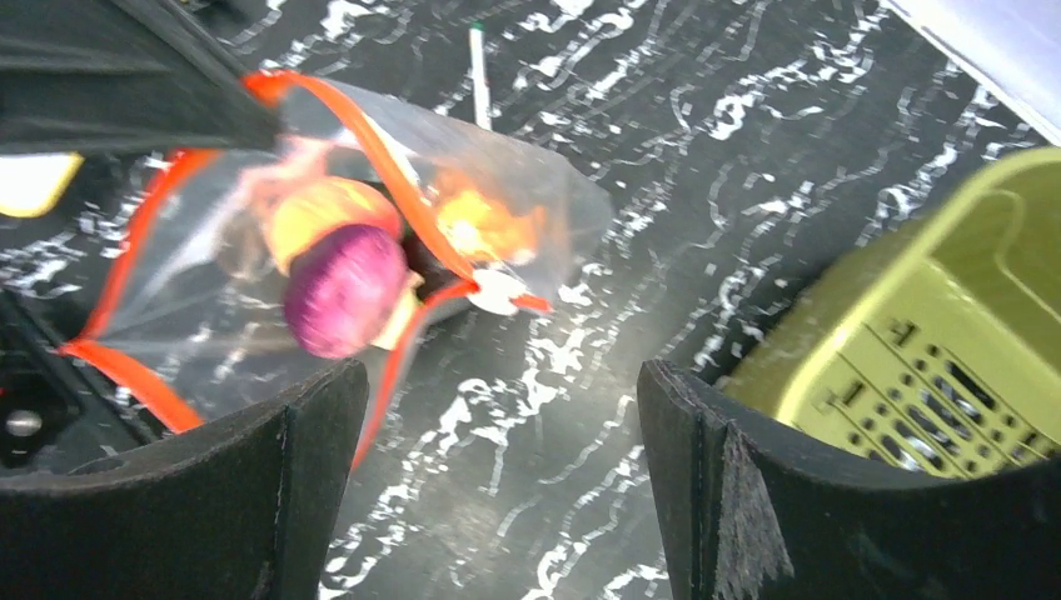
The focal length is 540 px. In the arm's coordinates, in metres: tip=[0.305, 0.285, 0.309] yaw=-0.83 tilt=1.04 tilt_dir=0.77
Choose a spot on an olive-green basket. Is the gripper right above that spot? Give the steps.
Olive-green basket: pixel (903, 365)
Going straight down, the gripper lands at: (526, 386)
Gap right in the image ≈ 0.294 m
Gap up in the image ≈ 0.015 m
Image right, in the arm's axes = (cos(yaw), sin(yaw)) = (cos(-0.83), sin(-0.83)) = (0.675, -0.738)
Image up, in the arm's axes = (-sin(yaw), cos(yaw)) = (0.738, 0.675)
Move = gap right · image right + gap up · image up = 0.294 · (0.675, -0.738) + 0.015 · (0.738, 0.675) = (0.210, -0.207) m
New position = tip + move = (0.305, 0.285) + (0.210, -0.207) = (0.515, 0.078) m
Distance to move = √(0.210² + (-0.207)²) = 0.295 m
Lined up (within 0.02 m)? 0.295 ≥ 0.02, so no
